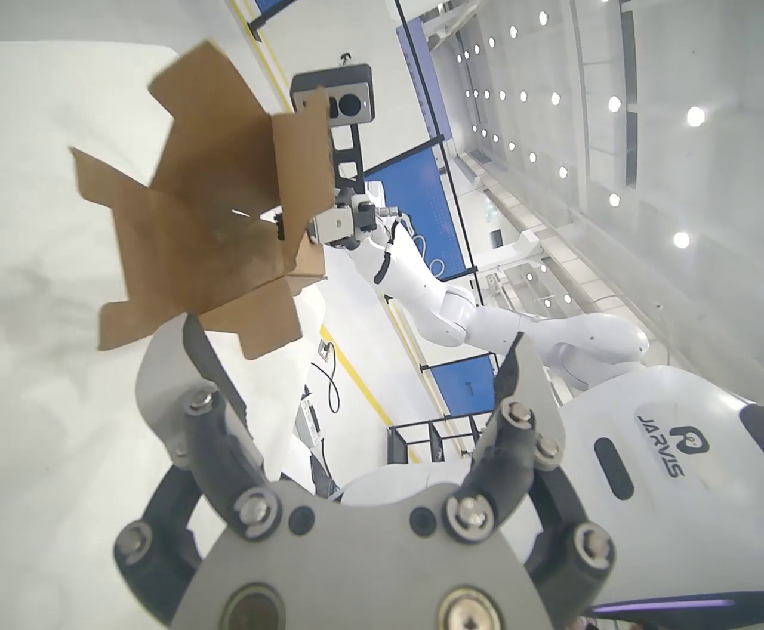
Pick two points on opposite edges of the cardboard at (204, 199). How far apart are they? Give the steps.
Real size ≈ 12.4 cm
Edges: (193, 50), (215, 330)
Apparent size = √((215 − 193)² + (330 − 50)²) = 281 px
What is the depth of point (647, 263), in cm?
390.3
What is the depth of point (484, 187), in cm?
583.2
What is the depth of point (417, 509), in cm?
6.1
